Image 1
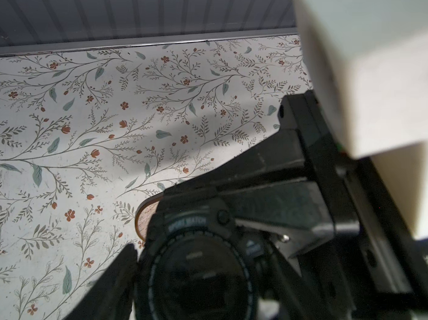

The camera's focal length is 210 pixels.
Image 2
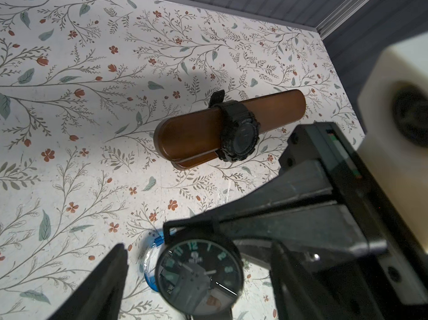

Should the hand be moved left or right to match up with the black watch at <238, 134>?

Going by the photo, right.

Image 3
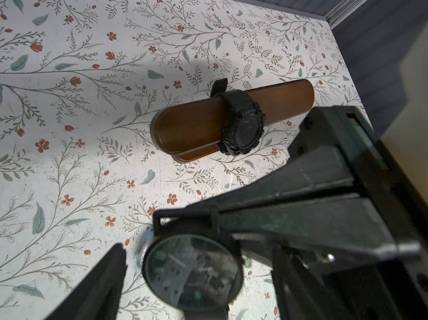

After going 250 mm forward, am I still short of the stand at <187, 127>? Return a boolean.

false

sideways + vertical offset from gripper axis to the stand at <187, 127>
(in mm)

Move 7 mm left and 6 mm up to align with the stand at <187, 127>.

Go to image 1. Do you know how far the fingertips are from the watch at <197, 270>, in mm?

About 24 mm straight-line.

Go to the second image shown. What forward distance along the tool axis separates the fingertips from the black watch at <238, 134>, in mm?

Estimated 142 mm.

